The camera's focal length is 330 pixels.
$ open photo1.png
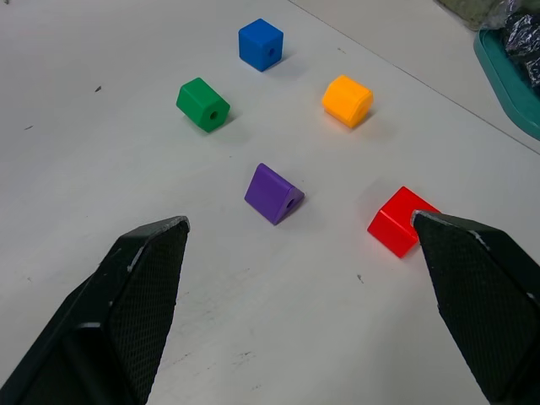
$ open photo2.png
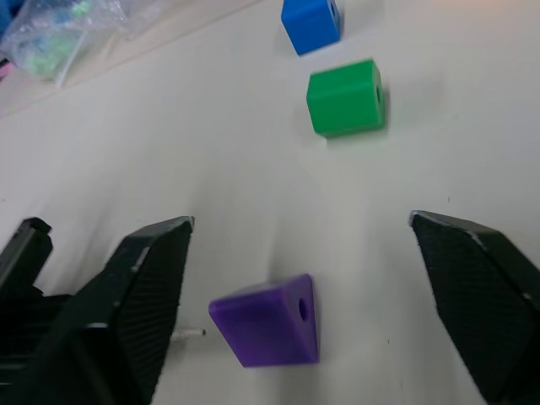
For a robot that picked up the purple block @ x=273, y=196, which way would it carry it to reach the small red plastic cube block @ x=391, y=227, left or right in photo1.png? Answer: right
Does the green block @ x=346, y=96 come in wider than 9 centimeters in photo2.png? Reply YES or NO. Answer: NO
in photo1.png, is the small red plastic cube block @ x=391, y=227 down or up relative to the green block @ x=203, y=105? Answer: down
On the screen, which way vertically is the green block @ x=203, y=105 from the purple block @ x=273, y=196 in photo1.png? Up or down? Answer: up
